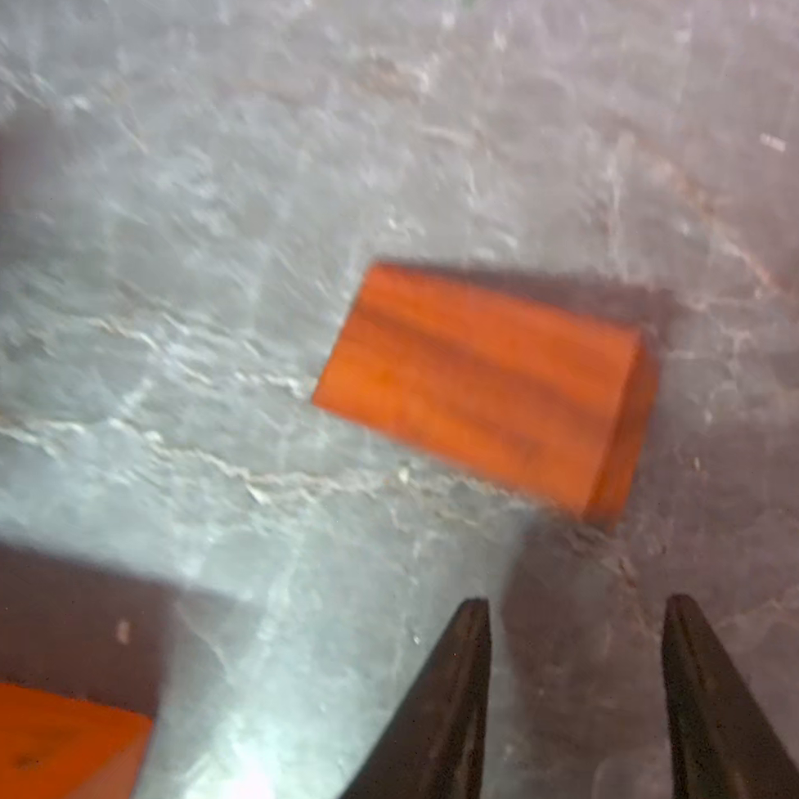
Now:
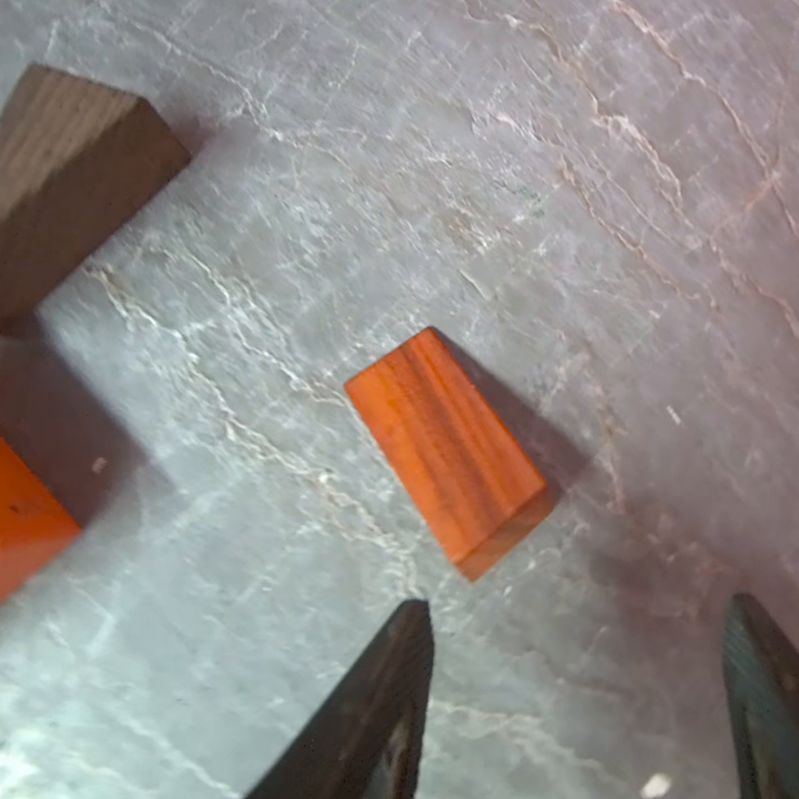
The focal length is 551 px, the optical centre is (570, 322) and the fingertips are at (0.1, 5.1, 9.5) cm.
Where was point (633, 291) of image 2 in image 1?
[641, 24]
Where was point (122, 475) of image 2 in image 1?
[161, 625]
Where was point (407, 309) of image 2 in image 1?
[380, 215]
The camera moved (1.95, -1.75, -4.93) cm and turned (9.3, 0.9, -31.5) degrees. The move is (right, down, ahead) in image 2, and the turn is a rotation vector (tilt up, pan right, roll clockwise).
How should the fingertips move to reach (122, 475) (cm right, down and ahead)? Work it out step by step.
Match in image 1: (161, 625)
Lens distortion: small
With the camera's turn undone = (161, 625) rotated by (-9.3, -0.9, 31.5) degrees = (-14, 456)
Parallax in x = -14 - 122 = -136 px
Pixels from centre = -14 - 570 = -584 px
Depth = (focal length * move right - pixels from centre * move ahead) / parallax = (551 * 1.95 - (-584) * (-4.93)) / (-136) = (1074.45 - 2879.12) / (-136) = -1804.67 / (-136) = 13.3 cm
Right of the camera ≈ -10.9 cm
Down from the camera ≈ 3.5 cm
From the fingertips = (right, down, depth) - fingertips = (-10.9, 3.5, 13.3) - (0.1, 5.1, 9.5) = (-11.0, -1.6, 3.8) cm
Between the fingers? no
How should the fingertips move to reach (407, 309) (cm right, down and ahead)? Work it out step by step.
Match in image 1: (380, 215)
Lens distortion: small
With the camera's turn undone = (380, 215) rotated by (-9.3, -0.9, 31.5) degrees = (435, 218)
Parallax in y = 218 - 309 = -91 px
Pixels from centre = 218 - 322 = -104 px
Depth = (focal length * move down - pixels from centre * move ahead) / parallax = (551 * (-1.75) - (-104) * (-4.93)) / (-91) = (-964.25 - 512.72) / (-91) = -1476.97 / (-91) = 16.2 cm
Right of the camera = (x - centre x) * depth / focal length = (407 - 570) * 16.2 / 551 = -4.8 cm
Down from the camera = (y - centre y) * depth / focal length = (309 - 322) * 16.2 / 551 = -0.4 cm
From the fingertips = (right, down, depth) - fingertips = (-4.8, -0.4, 16.2) - (0.1, 5.1, 9.5) = (-4.9, -5.5, 6.7) cm
Between the fingers? no
